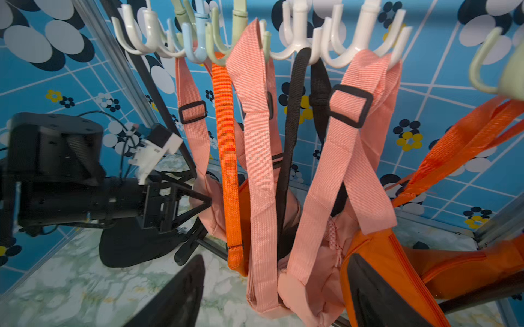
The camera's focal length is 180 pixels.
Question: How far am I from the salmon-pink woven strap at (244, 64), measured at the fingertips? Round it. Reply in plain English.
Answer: Right now, the salmon-pink woven strap at (244, 64) is 17 centimetres from the gripper tips.

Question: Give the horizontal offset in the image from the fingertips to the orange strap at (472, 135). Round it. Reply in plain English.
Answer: Relative to the jaws, the side-to-side position of the orange strap at (472, 135) is 18 centimetres right.

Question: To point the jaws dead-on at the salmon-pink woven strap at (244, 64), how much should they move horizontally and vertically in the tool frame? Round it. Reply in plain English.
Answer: Aligning the claw with the salmon-pink woven strap at (244, 64) in the gripper's own frame takes 3 centimetres left and 9 centimetres up.

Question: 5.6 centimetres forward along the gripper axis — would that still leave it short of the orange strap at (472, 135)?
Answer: yes

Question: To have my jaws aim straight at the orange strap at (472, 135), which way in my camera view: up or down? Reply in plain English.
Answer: The gripper, to aim squarely at the orange strap at (472, 135), must move in the image up.

